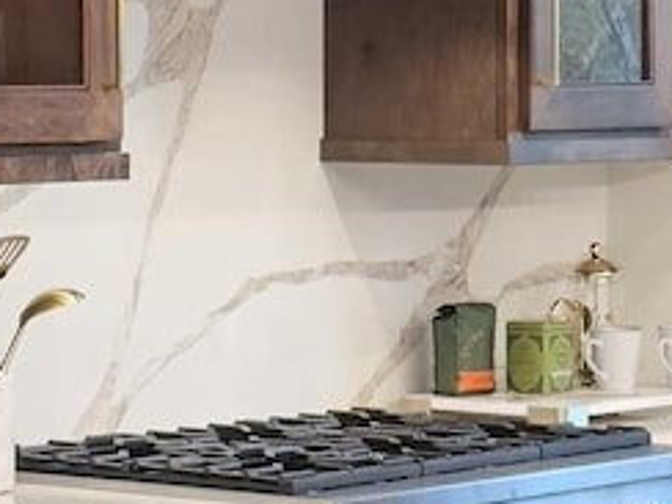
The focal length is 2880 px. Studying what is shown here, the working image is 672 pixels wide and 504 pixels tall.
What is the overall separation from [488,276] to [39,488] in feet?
4.17

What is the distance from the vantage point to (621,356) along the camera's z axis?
15.6ft

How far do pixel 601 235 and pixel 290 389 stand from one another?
0.81 meters

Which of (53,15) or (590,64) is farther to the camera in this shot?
(590,64)

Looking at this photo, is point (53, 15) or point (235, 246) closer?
point (53, 15)

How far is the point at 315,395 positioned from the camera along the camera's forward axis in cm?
463

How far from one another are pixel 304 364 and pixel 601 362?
1.69 feet

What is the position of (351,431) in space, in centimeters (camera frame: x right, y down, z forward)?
(2, 27, 434)

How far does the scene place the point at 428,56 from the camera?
4.52m

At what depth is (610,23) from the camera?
458 centimetres

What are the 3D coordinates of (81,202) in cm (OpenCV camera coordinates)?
(-38, -7, 426)

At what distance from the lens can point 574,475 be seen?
4.03 metres

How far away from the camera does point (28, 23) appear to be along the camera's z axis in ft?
12.4

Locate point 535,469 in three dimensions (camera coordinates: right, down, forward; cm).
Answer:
(28, 30, 403)

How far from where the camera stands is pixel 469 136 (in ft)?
14.7

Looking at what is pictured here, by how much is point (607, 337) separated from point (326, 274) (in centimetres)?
49

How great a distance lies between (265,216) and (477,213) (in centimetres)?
50

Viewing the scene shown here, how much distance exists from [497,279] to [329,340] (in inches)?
16.7

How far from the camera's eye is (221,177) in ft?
14.7

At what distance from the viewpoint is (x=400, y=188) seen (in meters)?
4.76
